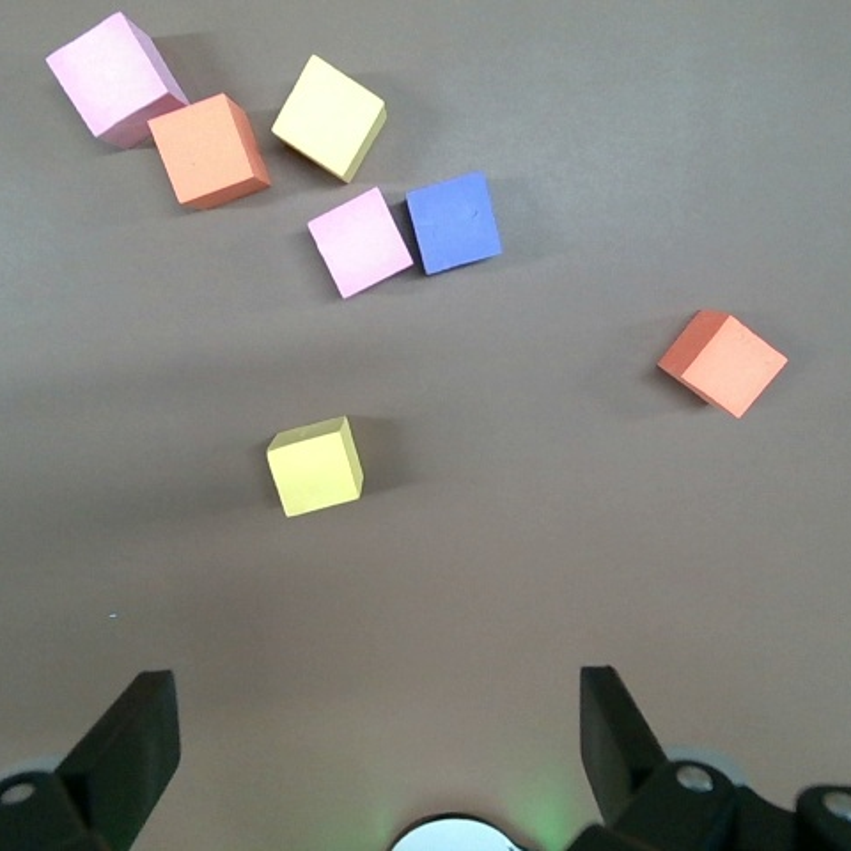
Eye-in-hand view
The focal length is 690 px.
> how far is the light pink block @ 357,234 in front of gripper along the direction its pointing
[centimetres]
36.3 cm more.
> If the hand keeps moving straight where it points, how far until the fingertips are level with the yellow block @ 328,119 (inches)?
13.8 in ahead.
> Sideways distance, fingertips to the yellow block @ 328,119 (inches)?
I'd say 2.2 in left.
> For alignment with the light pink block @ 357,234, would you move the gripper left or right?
For the light pink block @ 357,234, it's left.
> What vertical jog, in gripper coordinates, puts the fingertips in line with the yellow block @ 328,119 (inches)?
You'd move 9.4 in up.
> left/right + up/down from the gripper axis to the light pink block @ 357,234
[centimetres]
Move 3.7 cm left and 16.1 cm up.
